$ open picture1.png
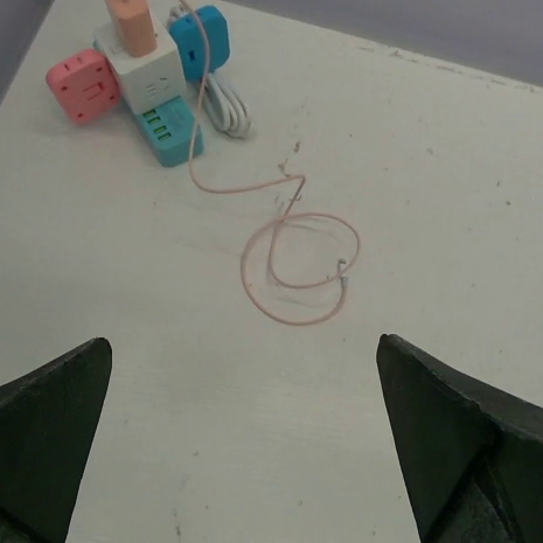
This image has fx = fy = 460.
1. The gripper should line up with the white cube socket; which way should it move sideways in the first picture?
left
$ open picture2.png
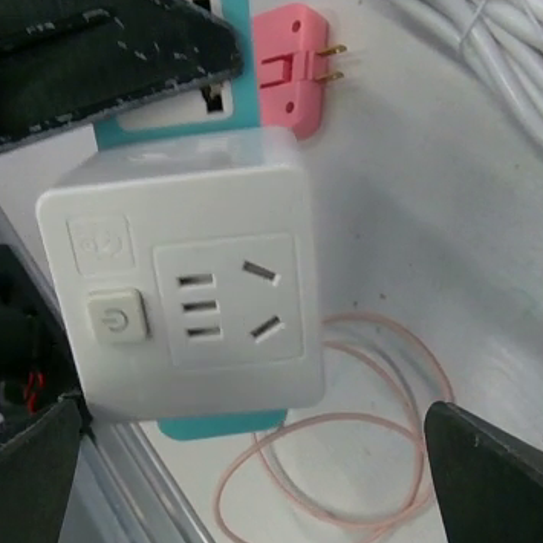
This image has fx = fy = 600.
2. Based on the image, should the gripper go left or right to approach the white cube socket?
left
